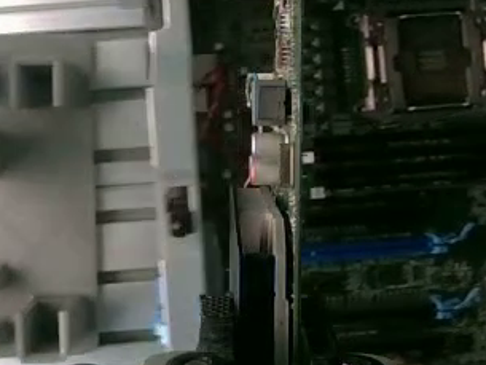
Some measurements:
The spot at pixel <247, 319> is 28 centimeters above the work surface.
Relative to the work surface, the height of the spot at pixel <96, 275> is 0 centimeters.
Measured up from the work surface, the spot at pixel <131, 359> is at 0 centimeters.
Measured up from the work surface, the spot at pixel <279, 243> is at 27 centimeters.
